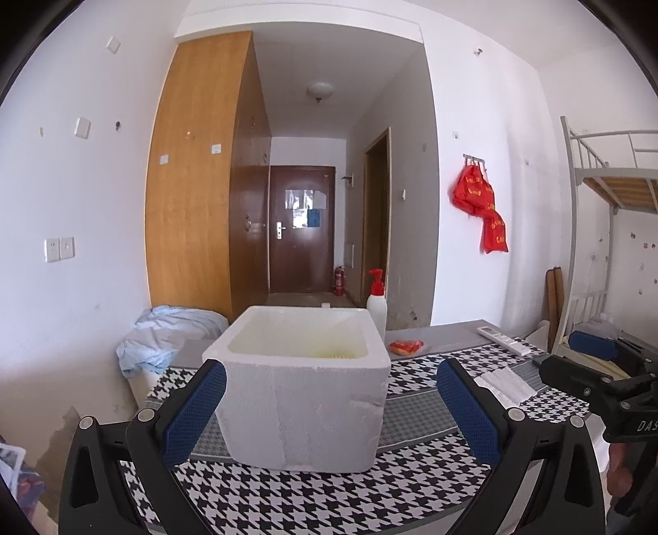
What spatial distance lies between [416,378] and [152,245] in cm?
160.2

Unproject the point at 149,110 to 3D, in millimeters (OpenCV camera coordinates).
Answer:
(-1156, -1117, 995)

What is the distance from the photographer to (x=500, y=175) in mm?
1448

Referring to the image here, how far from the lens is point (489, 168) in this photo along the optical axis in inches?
56.00

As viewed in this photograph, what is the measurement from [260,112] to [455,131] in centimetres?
191.5

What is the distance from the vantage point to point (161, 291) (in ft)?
4.499

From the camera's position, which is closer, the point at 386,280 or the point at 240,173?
the point at 240,173

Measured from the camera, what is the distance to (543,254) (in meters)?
1.678

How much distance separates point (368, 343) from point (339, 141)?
13.759 feet

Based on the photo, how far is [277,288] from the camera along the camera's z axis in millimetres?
4007

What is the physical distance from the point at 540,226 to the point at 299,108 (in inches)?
115.65

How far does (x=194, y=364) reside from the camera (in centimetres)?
48.4

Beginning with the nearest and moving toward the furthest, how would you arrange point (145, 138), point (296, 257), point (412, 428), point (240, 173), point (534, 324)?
point (412, 428) → point (145, 138) → point (240, 173) → point (534, 324) → point (296, 257)

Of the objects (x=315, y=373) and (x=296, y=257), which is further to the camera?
(x=296, y=257)

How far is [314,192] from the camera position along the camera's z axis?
379.3 centimetres

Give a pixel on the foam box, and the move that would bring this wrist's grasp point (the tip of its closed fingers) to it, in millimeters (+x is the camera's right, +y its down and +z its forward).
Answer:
(302, 387), offset (-25, 56, 86)

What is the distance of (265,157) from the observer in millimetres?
2971

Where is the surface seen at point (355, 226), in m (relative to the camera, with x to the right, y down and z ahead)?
(0.329, -0.814, 3.385)
